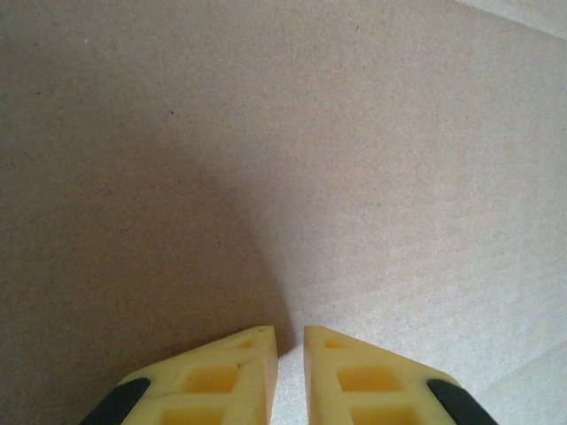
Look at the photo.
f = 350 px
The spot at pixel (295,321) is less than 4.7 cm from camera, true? No.
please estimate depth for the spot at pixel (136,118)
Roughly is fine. 7 cm.
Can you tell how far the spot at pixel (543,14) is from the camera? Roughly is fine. 15 cm.
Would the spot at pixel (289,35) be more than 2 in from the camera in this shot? Yes.
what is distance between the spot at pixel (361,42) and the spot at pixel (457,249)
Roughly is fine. 9 cm.
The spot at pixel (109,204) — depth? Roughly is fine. 7 cm.
